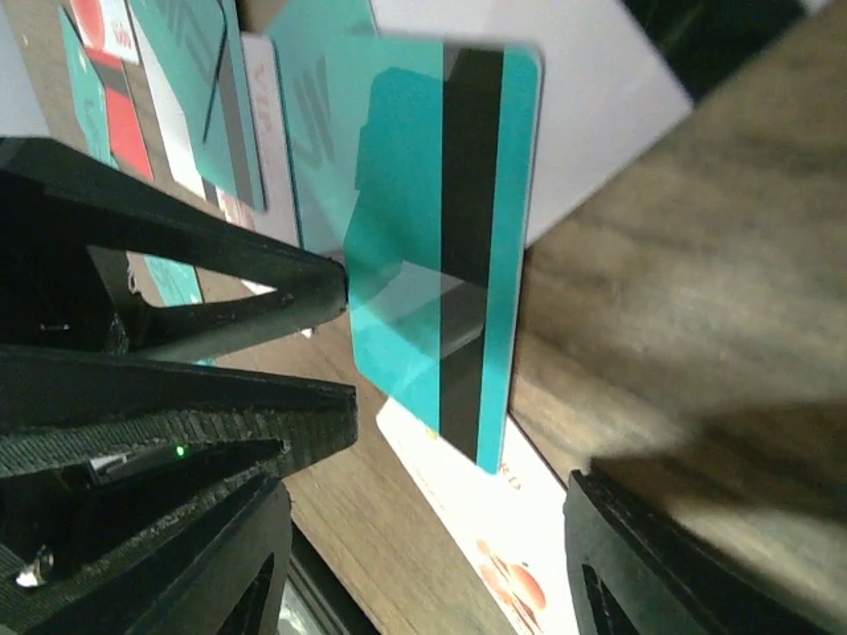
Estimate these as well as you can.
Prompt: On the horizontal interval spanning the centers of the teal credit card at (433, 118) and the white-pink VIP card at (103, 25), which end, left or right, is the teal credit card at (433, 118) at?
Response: right

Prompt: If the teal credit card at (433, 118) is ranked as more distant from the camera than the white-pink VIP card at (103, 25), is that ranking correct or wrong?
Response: wrong

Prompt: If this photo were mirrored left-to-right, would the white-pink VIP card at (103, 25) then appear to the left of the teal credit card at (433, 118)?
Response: no

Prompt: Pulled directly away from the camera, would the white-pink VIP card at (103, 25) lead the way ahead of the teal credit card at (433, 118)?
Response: yes

